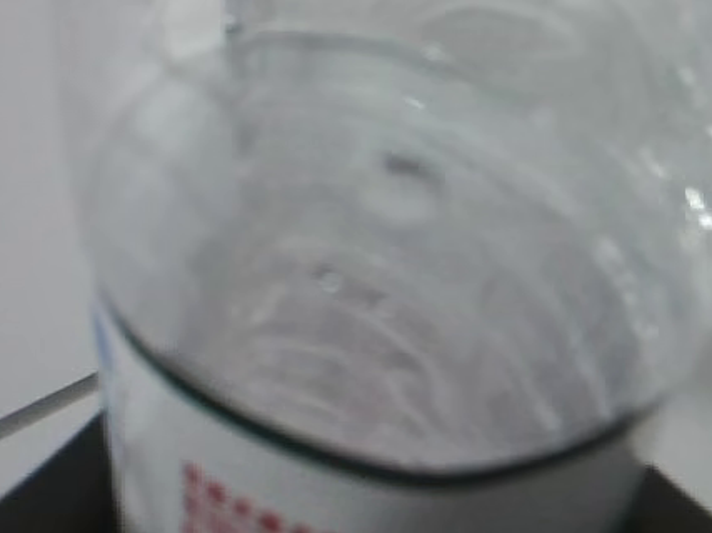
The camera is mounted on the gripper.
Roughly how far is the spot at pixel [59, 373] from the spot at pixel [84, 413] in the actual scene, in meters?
0.020 meters
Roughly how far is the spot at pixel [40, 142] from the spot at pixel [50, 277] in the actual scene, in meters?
0.054 meters
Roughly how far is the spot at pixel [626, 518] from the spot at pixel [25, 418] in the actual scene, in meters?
0.287 meters
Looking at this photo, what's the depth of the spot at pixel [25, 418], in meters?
0.324 meters
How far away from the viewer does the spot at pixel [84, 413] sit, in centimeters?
33.7 centimeters
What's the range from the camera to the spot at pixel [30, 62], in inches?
12.7 inches
